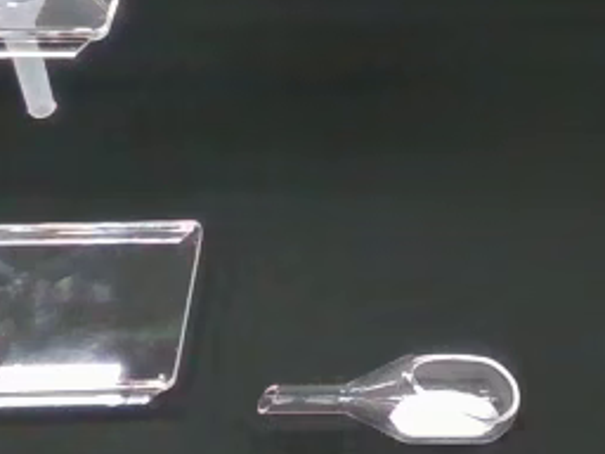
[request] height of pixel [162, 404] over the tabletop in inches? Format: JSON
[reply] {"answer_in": 0.0}
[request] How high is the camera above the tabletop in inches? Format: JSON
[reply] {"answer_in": 19.6}
